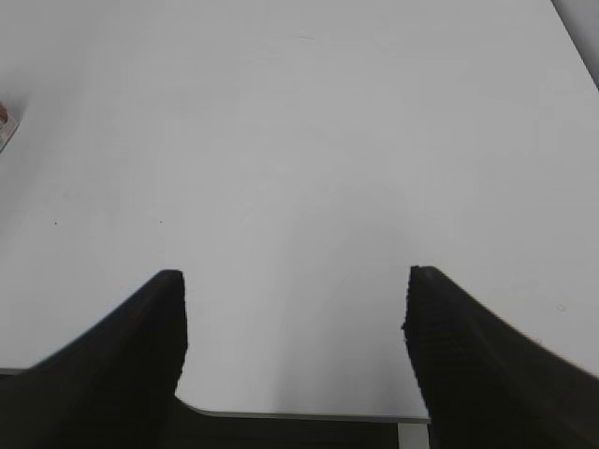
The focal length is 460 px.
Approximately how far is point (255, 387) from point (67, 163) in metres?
0.29

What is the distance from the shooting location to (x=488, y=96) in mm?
509

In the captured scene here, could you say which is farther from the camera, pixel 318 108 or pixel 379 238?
pixel 318 108

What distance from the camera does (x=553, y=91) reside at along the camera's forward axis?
513 millimetres

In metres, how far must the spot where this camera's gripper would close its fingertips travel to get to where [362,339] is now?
0.25

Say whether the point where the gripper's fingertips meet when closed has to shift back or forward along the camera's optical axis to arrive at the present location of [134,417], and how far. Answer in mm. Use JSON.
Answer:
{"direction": "back", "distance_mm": 33}

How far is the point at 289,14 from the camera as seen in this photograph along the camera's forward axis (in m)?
0.60

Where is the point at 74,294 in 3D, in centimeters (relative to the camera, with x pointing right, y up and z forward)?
(-18.4, -7.0, 37.6)

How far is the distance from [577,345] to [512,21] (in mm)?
420

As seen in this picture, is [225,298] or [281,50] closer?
[225,298]

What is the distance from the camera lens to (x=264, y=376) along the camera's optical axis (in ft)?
1.11

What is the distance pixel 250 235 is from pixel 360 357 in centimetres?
14.0

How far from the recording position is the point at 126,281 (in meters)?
0.38

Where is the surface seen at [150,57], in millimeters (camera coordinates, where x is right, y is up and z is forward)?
(-181, 180, 553)

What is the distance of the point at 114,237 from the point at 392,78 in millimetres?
344

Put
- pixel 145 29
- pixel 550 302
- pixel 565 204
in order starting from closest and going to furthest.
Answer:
pixel 550 302 < pixel 565 204 < pixel 145 29

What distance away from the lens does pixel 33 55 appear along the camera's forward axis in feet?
1.83

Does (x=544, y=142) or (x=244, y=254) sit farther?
(x=544, y=142)

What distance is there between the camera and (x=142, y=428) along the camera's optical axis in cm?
9.2

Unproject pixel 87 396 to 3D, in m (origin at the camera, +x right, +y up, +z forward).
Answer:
(-0.032, -0.028, 0.069)

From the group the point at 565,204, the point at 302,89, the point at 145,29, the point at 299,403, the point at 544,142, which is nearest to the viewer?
the point at 299,403

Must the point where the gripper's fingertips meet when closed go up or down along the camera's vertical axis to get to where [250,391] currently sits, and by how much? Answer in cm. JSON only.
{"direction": "down", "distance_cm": 10.7}

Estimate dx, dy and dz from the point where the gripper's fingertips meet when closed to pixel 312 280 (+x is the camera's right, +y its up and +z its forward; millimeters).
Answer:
(10, -35, 260)

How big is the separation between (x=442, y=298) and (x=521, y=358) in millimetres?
23

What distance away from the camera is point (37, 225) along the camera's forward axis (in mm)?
414

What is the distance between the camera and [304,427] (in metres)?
0.32

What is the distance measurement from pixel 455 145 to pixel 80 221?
367 millimetres
